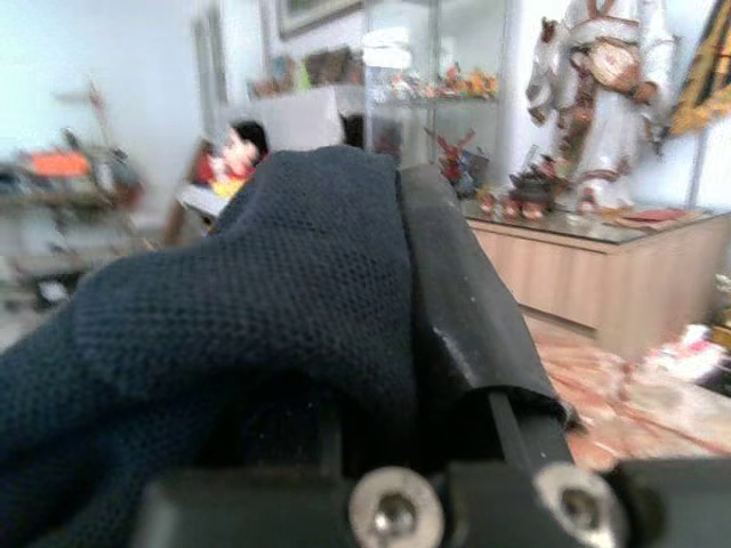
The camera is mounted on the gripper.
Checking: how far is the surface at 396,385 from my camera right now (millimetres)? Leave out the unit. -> 83
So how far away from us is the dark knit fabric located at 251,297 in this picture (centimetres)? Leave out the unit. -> 7.8
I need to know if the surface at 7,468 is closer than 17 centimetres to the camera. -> Yes
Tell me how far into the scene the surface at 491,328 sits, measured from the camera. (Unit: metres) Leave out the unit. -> 0.093
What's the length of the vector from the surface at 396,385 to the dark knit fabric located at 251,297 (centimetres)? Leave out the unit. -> 3.0
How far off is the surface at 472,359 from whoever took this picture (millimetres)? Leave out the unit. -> 88
